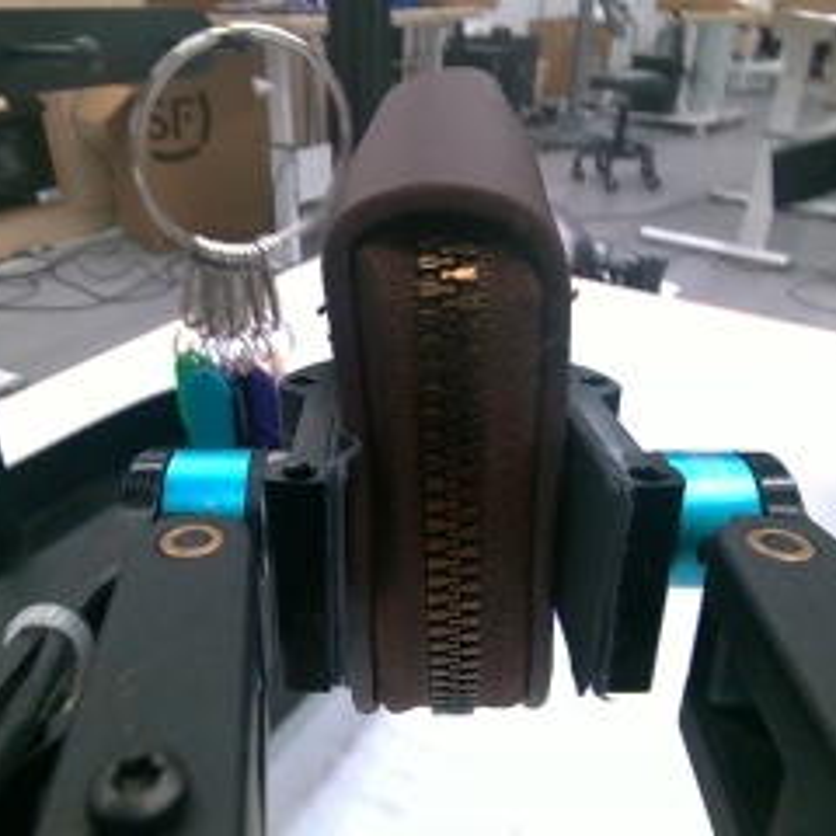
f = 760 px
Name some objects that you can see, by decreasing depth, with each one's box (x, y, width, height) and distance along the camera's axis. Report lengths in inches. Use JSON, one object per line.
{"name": "black round stool", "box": [571, 70, 98, 122], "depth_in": 136.9}
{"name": "cardboard box", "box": [73, 49, 199, 202], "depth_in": 97.0}

